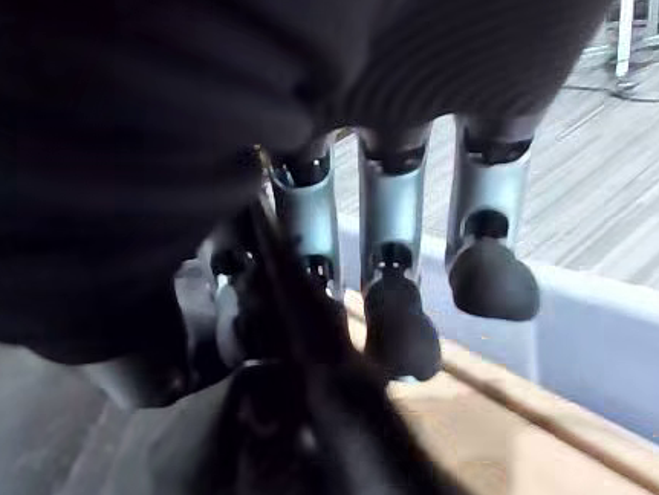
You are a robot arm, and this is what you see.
The camera sees the spot at (x=488, y=130) at a depth of 4.1 in.
The camera sees the spot at (x=208, y=321) at a depth of 3.9 in.
The camera sees the spot at (x=321, y=491) at a depth of 3.3 in.
